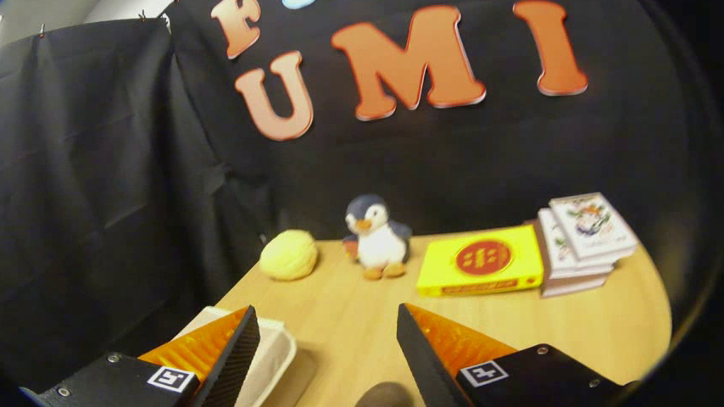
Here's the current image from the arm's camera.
The yellow ball — how wide is it in reality? (in mm) Answer in a sentence.
Edge to edge, the yellow ball spans 154 mm.
Which one's nearer, the box near (487, 262) or the plush penguin? Answer in a sentence.
Between the box near (487, 262) and the plush penguin, the one that comes first in depth is the box.
Find the depth of the yellow ball. (in mm) Answer in a sentence.
From the viewpoint of this photo, the yellow ball is 703 mm away.
